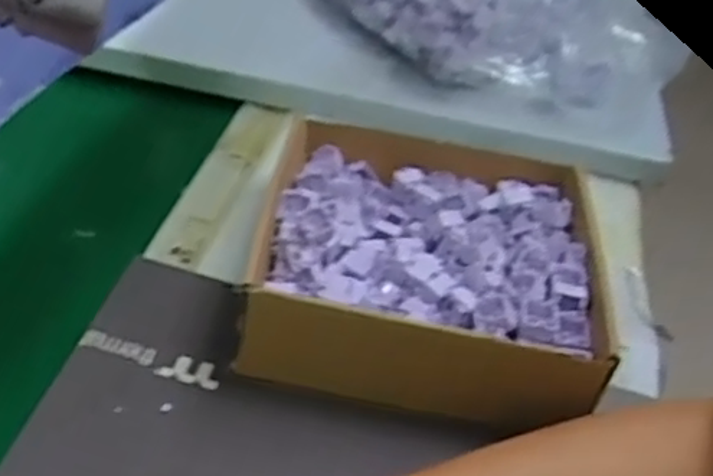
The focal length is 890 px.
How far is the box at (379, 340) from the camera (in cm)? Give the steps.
Endpoints: (253, 243), (615, 316)
Real size ≈ 23.8 cm
Size in the image = √((615 − 253)² + (316 − 243)²) = 369 px
Distance from the camera = focal length × real size ÷ size in the image = 890 × 23.8 ÷ 369 = 57.4 cm
